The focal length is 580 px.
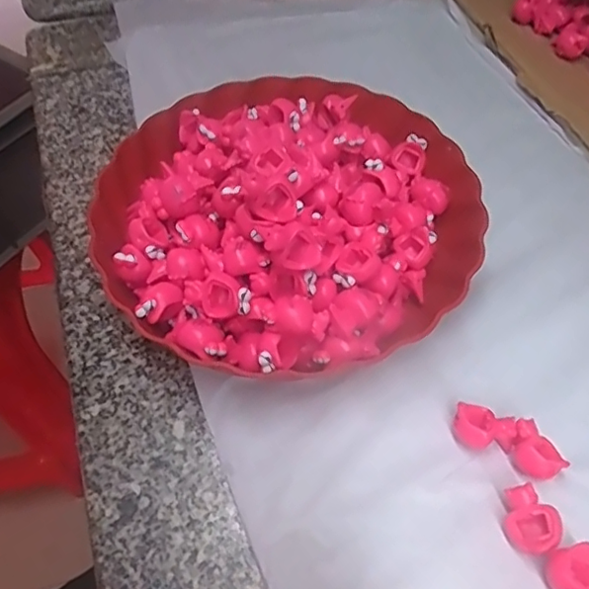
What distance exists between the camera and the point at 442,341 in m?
0.359

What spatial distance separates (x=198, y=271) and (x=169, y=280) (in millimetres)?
17

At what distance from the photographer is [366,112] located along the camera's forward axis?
0.431m

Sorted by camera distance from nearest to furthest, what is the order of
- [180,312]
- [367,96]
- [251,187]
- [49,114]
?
[251,187]
[180,312]
[367,96]
[49,114]

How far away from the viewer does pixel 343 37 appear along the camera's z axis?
0.542 m

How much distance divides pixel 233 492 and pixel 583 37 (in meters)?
0.479

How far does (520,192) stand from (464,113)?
97 mm

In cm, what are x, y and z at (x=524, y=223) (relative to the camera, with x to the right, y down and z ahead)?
(16.5, -5.1, 41.8)

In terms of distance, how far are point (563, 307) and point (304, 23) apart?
365mm

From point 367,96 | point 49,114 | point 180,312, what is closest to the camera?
point 180,312

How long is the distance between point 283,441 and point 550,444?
0.475ft

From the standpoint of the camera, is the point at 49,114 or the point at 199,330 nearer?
the point at 199,330

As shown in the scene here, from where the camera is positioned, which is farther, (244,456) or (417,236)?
(417,236)

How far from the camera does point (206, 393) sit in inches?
13.82

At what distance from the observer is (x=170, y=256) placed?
337 mm

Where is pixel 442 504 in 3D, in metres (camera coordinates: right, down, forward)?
(0.078, 0.111, 0.306)

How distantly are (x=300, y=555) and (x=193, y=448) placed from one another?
8.6 centimetres

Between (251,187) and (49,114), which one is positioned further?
(49,114)

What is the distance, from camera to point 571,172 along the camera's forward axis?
0.456 m

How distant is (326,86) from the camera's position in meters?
0.442

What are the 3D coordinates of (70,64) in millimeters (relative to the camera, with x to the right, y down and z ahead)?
(-204, -210, 531)

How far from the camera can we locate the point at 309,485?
313mm

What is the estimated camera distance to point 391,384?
343 millimetres
